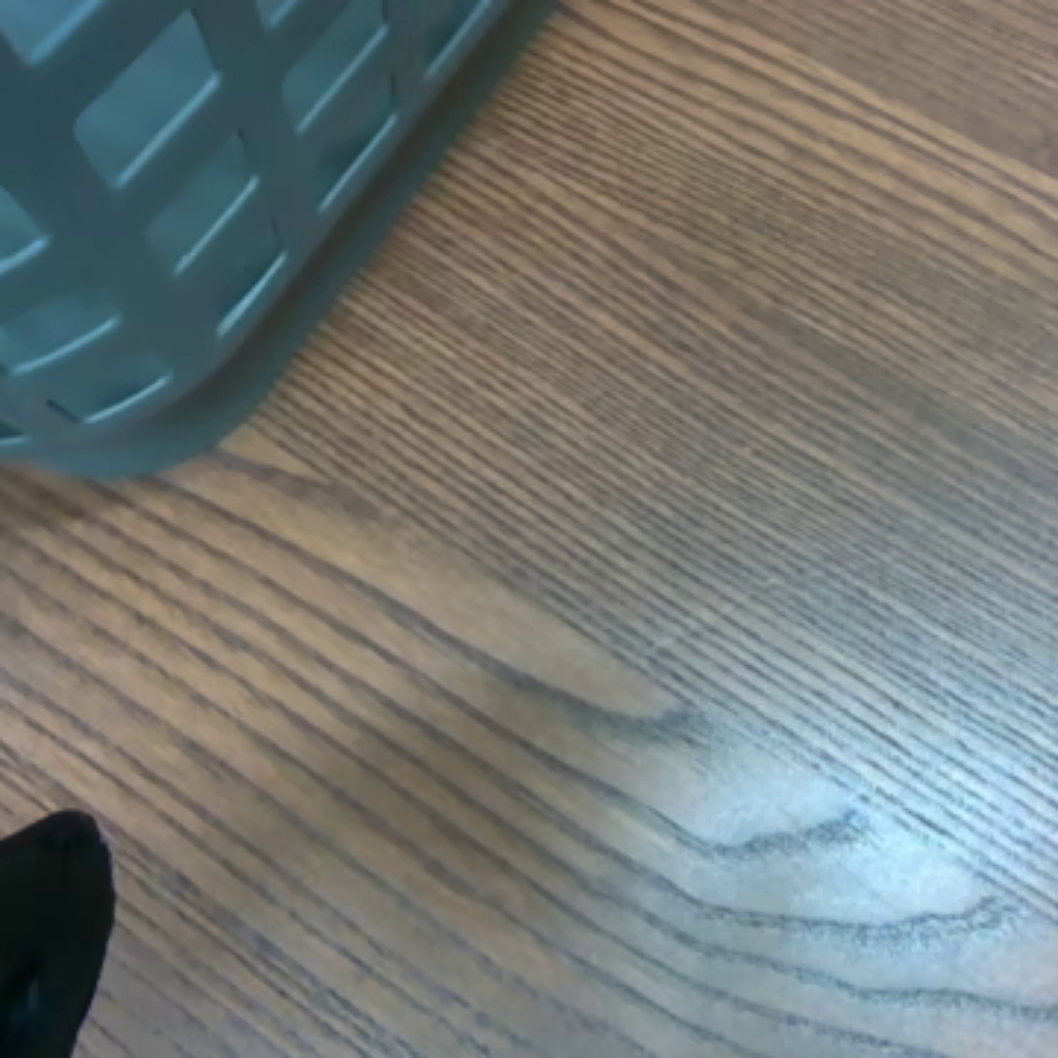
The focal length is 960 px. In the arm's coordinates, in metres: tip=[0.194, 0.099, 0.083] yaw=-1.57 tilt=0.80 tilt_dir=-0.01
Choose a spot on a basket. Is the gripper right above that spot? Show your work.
Basket: at (39, 312)
Where the gripper would land: (584, 870)
Error right in the image ≈ -0.082 m
Error up in the image ≈ 0.076 m
Image right, in the arm's axes = (cos(yaw), sin(yaw)) = (cos(-1.57), sin(-1.57)) = (0.001, -1.000)
Image up, in the arm's axes = (-sin(yaw), cos(yaw)) = (1.000, 0.001)
Move = error right × image right + error up × image up = -0.082 × (0.001, -1.000) + 0.076 × (1.000, 0.001) = (0.076, 0.082) m
Goal = tip + move = (0.194, 0.099) + (0.076, 0.082) = (0.270, 0.181) m
Length of the move = √(0.076² + 0.082²) = 0.112 m
Lined up (within 0.02 m)? 0.112 ≥ 0.02, so no
